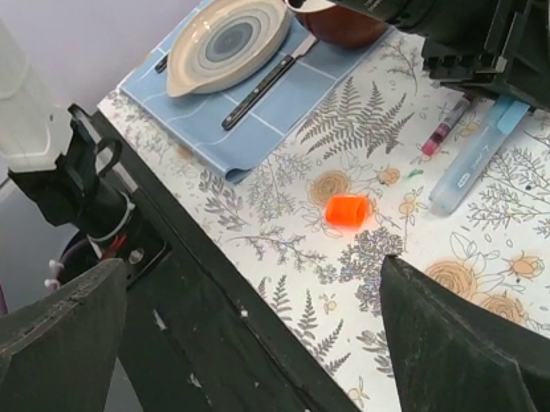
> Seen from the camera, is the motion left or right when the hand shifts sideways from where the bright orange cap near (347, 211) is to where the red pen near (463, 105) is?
right
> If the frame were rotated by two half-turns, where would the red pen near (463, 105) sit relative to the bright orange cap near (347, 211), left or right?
right
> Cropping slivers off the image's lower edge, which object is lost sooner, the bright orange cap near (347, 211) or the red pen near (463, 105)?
the bright orange cap
